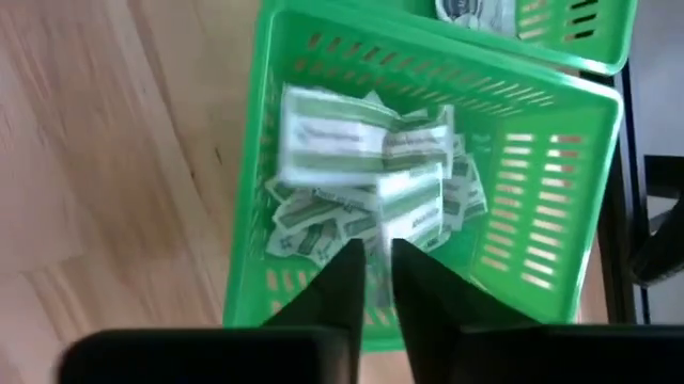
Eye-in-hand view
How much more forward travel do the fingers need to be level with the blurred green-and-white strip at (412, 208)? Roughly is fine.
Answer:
roughly 5 cm
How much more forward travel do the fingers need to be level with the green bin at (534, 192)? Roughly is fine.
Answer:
roughly 7 cm
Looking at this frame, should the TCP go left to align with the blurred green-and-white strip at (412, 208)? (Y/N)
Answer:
N
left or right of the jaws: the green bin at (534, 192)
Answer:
right
